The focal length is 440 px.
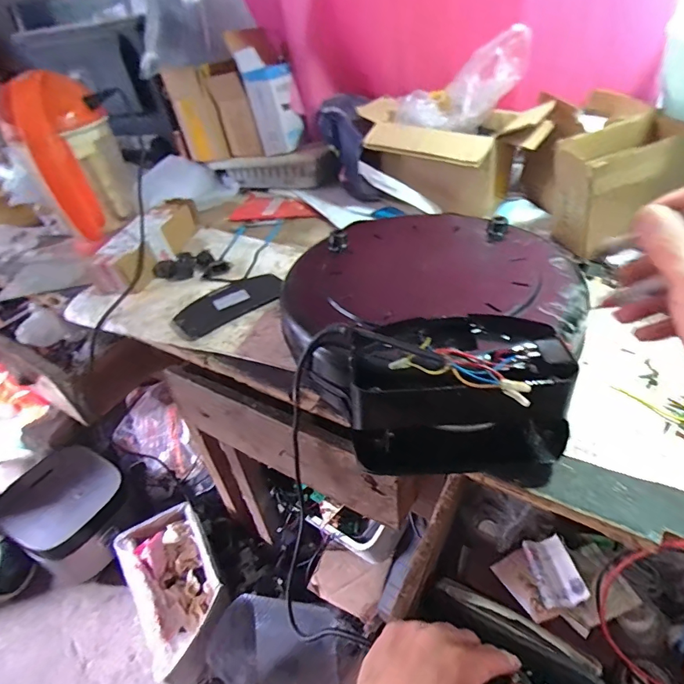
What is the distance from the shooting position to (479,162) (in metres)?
0.650

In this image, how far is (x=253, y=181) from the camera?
39.42 inches

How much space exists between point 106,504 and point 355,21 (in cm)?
117.8

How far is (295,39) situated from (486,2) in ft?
1.184

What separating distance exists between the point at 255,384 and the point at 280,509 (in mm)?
638

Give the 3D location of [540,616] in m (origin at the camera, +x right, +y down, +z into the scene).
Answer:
(0.187, 0.259, 0.413)

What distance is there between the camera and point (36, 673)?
971mm

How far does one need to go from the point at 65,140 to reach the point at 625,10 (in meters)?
0.891

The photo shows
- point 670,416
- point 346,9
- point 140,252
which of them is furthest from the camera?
point 346,9

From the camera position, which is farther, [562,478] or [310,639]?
[310,639]

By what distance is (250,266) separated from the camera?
73.6cm

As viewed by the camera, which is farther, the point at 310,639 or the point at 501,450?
the point at 310,639

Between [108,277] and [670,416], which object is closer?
[670,416]

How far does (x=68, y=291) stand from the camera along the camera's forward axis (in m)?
0.730

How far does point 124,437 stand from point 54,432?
7.98 inches

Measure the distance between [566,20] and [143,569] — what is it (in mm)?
1330

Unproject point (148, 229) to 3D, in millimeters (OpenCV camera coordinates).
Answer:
(-319, -185, 721)

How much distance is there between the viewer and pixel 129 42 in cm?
95.2

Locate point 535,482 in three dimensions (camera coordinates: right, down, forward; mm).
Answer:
(174, 126, 392)

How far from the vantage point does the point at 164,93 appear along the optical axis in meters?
0.962

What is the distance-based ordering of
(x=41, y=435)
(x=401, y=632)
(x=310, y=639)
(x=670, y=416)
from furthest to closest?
(x=41, y=435)
(x=310, y=639)
(x=670, y=416)
(x=401, y=632)

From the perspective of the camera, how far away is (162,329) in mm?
618

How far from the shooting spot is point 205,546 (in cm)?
104.3
